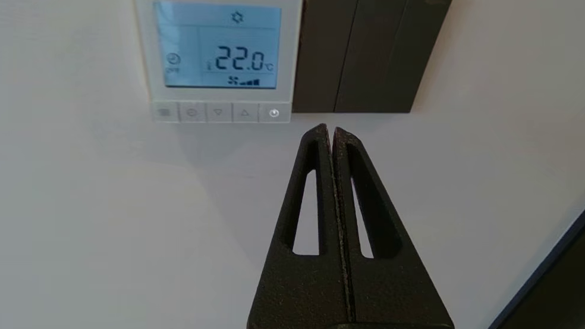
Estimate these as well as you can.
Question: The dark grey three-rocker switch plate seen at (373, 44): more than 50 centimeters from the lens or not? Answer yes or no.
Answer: no

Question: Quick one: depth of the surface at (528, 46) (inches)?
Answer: approximately 9.9 inches

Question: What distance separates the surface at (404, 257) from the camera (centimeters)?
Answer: approximately 8.3 centimeters

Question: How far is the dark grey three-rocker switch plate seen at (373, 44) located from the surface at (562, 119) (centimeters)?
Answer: approximately 19.9 centimeters

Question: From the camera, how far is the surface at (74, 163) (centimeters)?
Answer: approximately 26.4 centimeters

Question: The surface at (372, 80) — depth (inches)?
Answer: approximately 8.8 inches

